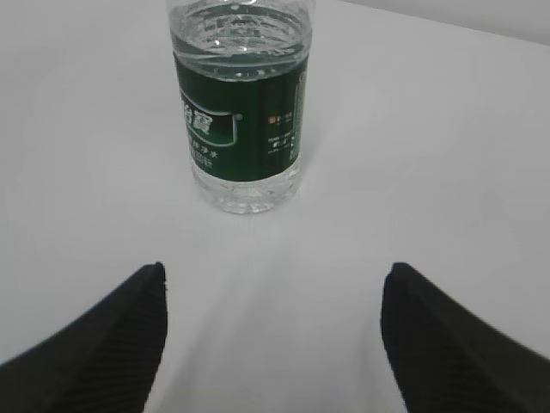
**Question:** Give me the direct distance from the surface at x=172, y=301 to the surface at x=352, y=83.
**Answer:** Roughly 21.6 cm.

**Question:** Estimate how far from the lens the surface at x=307, y=90 is.
**Answer:** Roughly 31.3 cm.

**Question:** farther from camera: the surface at x=293, y=218 than the surface at x=278, y=289? Return a boolean.
**Answer:** true

**Question:** Is the surface at x=352, y=83 farther from the camera than the surface at x=172, y=301, or is it the other way around?
**Answer:** Looks like the surface at x=352, y=83.

**Question:** What distance separates the surface at x=134, y=126 from the camera?
**Answer:** I'd say 27.1 cm.

**Question:** What's the distance between the surface at x=124, y=261 and the surface at x=134, y=126?
**Answer:** I get 10.6 cm.

**Question:** Length of the straight line joining the surface at x=278, y=289 and the surface at x=293, y=218?
**Answer:** Close to 4.4 cm.

**Question:** I need to know if the surface at x=124, y=261 is closer than 10 cm to the camera. Return a boolean.
**Answer:** false

